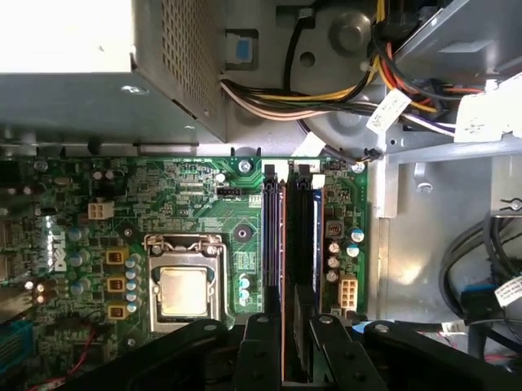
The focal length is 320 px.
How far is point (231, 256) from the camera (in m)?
0.211
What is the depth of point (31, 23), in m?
0.062
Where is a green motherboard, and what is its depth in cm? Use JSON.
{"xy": [102, 234], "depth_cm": 21.1}
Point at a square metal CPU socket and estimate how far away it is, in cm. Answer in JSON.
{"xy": [183, 297], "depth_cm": 20.9}
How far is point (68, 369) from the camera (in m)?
0.218
